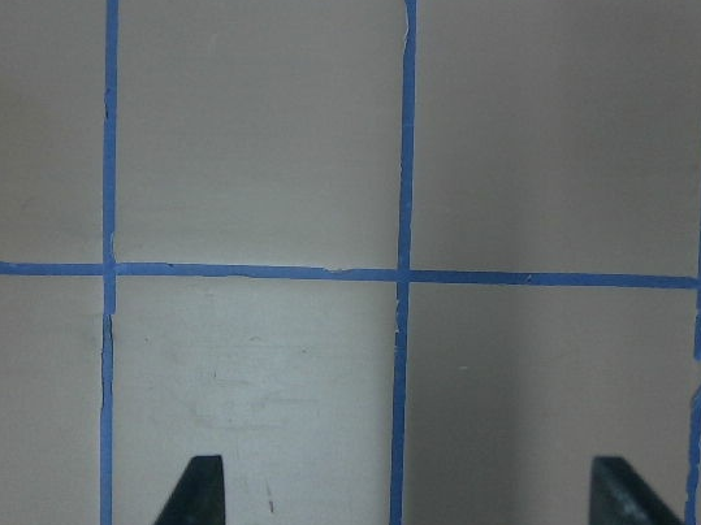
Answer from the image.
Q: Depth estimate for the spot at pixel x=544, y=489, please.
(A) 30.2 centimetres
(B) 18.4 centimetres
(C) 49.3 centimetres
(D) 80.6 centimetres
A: (C)
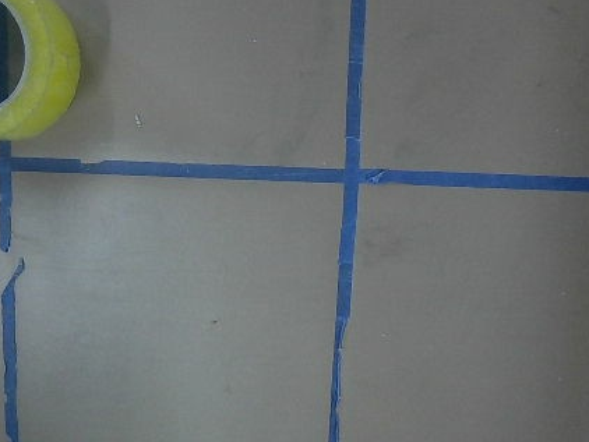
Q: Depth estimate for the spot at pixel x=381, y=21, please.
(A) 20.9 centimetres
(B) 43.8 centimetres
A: (B)
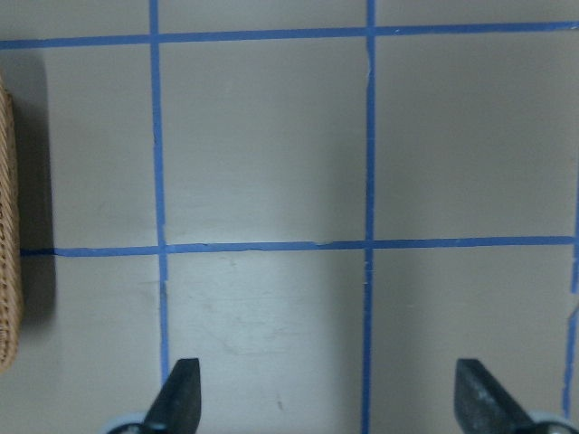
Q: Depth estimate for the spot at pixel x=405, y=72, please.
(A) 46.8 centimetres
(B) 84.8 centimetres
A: (A)
